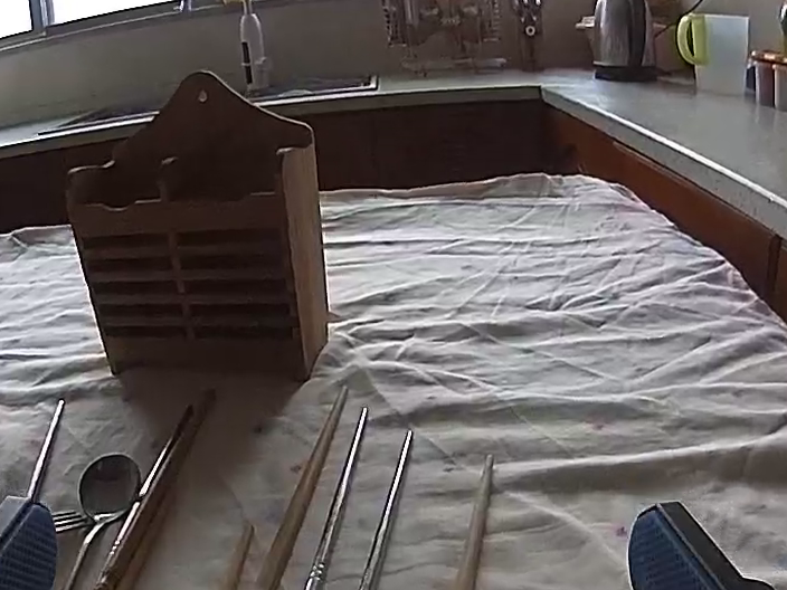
(1) Is the dish rack near (x=197, y=230) too wide for the fingers, given they open to 8.7 cm? Yes or no?
Solution: yes
(2) In which direction, left or right, would the dish rack near (x=197, y=230) need to slide to be horizontally centred in this wrist-camera image?
Solution: right
